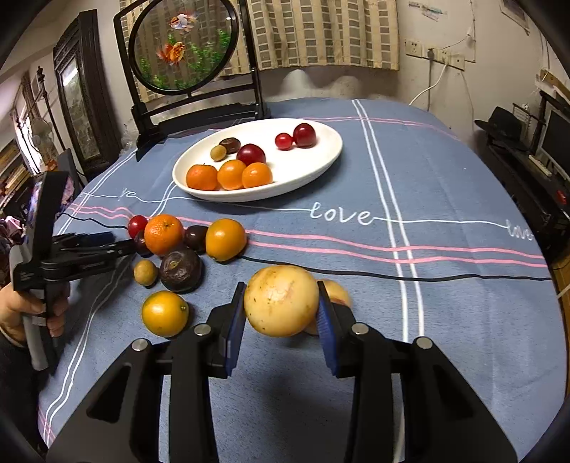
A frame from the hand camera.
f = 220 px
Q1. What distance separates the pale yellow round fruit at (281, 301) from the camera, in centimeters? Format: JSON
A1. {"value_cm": 9.1}

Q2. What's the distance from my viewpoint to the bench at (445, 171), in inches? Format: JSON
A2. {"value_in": 9.6}

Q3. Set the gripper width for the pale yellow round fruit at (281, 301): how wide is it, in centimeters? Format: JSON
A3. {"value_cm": 3.5}

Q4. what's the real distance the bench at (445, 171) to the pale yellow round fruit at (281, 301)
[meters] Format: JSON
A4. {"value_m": 0.305}

